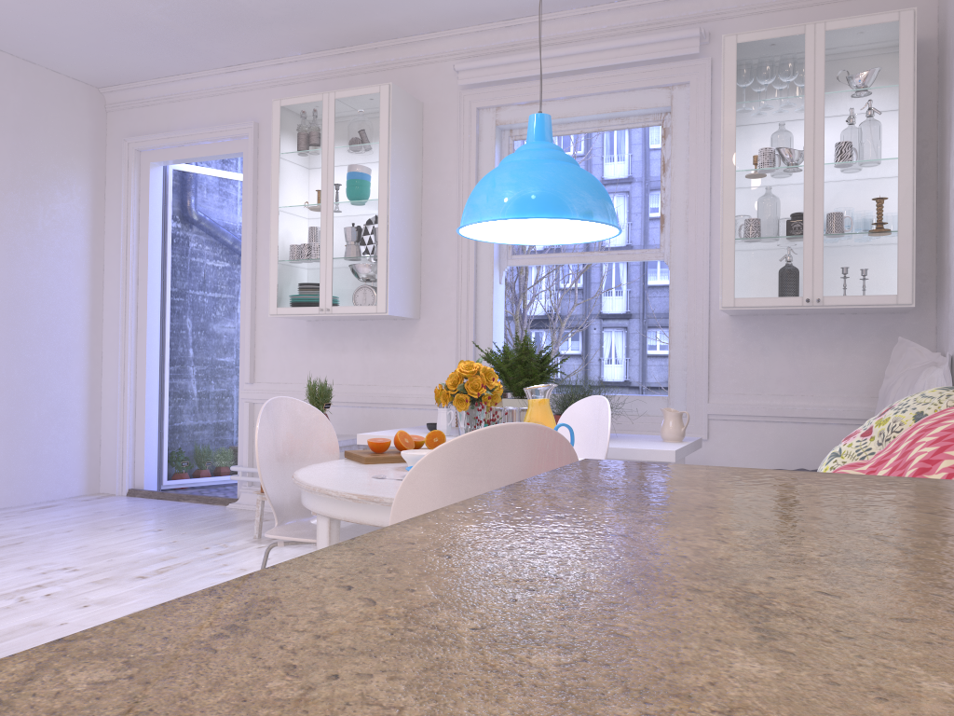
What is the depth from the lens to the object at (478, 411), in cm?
449.3
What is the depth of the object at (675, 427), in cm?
379.6
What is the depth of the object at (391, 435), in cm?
285.6
